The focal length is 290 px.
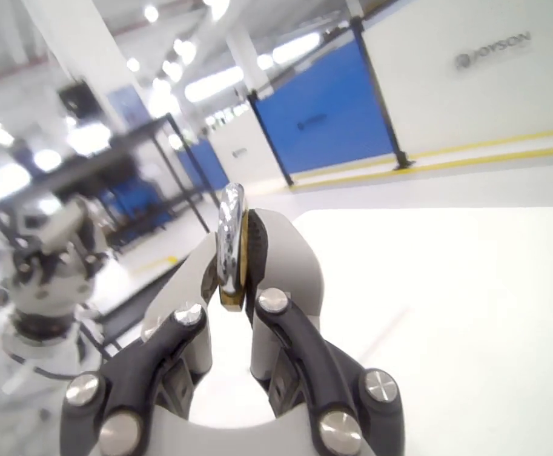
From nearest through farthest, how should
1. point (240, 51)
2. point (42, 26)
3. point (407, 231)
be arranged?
point (407, 231)
point (42, 26)
point (240, 51)

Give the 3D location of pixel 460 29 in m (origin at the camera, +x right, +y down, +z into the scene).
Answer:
(1.061, -1.144, 1.742)

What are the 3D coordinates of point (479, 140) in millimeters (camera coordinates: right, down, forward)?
(1340, -582, 2034)

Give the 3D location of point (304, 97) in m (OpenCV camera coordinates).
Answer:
(0.273, -1.251, 2.838)

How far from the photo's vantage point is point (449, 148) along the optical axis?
2207 mm

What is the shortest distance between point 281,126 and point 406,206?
1.88 metres

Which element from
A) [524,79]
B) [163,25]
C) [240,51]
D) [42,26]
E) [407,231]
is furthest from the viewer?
[240,51]

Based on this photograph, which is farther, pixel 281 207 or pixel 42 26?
pixel 281 207

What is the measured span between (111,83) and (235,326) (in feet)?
8.06

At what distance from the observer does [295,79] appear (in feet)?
9.19

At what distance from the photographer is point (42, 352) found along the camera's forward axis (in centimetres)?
27.7

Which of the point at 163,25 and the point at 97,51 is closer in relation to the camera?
the point at 97,51

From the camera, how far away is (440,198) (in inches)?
70.75

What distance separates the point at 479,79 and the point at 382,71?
0.63 m

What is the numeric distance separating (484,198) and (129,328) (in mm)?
1825

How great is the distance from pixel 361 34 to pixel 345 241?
2148mm

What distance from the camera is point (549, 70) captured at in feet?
5.17

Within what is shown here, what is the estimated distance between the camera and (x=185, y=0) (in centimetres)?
356.9

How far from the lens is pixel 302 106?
2.93 m

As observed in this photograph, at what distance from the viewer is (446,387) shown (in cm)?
26.2

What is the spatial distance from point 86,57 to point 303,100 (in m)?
1.89

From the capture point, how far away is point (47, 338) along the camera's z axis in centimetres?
27.3
